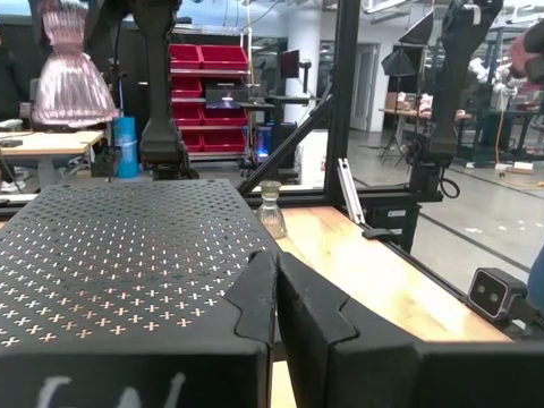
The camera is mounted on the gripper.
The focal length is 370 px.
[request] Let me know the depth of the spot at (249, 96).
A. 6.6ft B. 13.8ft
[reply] B
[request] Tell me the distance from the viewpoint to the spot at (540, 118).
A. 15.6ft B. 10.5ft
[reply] A
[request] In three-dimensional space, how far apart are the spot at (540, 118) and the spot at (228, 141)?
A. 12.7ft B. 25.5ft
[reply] A
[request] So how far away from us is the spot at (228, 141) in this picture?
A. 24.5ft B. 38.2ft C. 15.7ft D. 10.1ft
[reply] C
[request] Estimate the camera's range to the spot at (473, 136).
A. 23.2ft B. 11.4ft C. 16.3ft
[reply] C
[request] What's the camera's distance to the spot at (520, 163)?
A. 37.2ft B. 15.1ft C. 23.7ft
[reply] B
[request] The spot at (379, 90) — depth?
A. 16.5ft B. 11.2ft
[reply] A
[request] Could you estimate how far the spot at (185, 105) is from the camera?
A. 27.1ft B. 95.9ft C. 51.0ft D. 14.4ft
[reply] D
